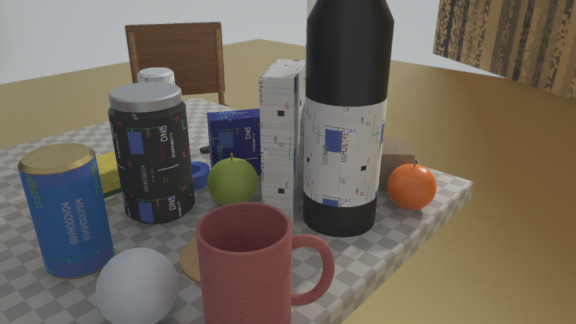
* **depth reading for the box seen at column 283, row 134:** 49.1 centimeters.
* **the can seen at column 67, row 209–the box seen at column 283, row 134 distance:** 22.5 centimeters.
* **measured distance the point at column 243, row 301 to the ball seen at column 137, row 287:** 8.9 centimeters.
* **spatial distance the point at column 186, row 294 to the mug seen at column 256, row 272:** 13.4 centimeters.
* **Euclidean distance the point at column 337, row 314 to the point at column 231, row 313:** 12.2 centimeters.
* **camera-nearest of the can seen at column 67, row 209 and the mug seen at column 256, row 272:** The mug.
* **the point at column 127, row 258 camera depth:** 36.5 centimeters.
